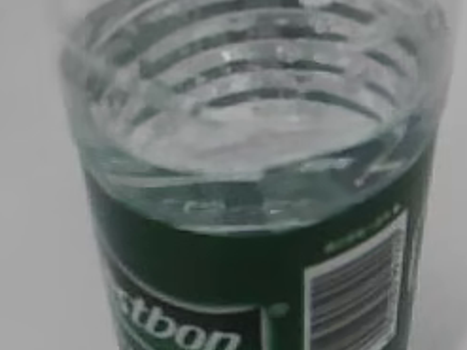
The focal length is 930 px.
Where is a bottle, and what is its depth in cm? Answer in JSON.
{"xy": [314, 78], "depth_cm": 12.3}
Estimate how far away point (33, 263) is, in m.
0.24
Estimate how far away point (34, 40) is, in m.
0.31
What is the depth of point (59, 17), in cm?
32.0
